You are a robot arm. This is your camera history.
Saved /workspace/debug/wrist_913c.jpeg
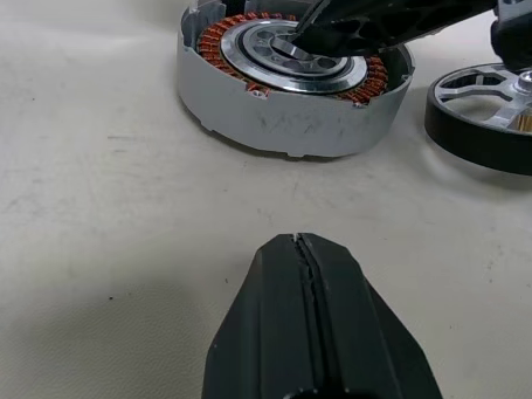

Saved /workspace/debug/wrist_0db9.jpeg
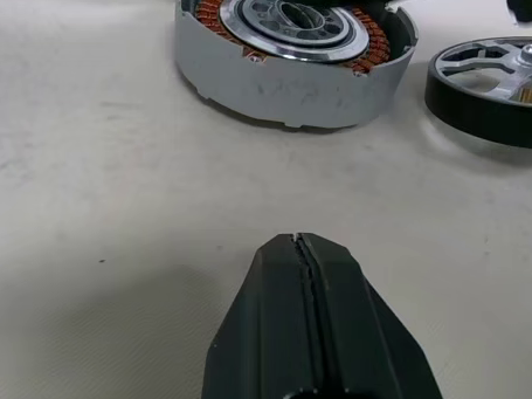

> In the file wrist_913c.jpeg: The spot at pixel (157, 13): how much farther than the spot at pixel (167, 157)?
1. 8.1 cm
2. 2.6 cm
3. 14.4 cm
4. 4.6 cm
1
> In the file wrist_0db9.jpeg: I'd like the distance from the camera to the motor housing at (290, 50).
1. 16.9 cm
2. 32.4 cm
1
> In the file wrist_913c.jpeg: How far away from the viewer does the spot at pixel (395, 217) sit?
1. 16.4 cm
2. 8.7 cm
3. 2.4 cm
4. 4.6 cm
1
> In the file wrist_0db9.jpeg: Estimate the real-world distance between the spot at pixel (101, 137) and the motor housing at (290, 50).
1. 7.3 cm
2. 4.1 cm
1
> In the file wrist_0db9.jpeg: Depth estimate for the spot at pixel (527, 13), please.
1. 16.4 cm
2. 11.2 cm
2
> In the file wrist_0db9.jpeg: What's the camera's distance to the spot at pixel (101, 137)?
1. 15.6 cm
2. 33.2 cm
1
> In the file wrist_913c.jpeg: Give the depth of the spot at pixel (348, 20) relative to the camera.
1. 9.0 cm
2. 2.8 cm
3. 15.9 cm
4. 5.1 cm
3
